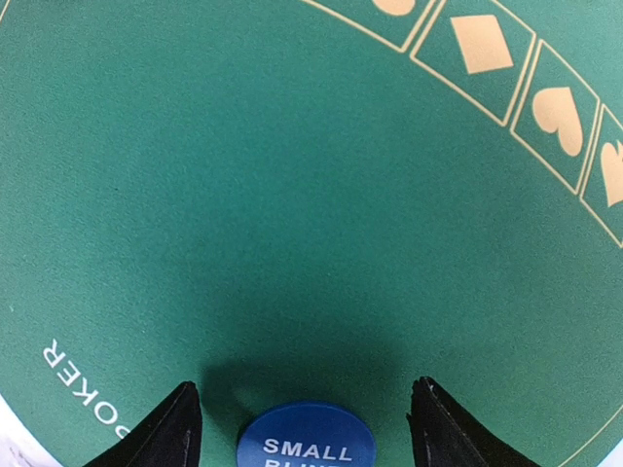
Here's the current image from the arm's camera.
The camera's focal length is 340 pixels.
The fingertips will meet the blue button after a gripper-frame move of 0.2 cm left, 1.4 cm down and 0.4 cm back.
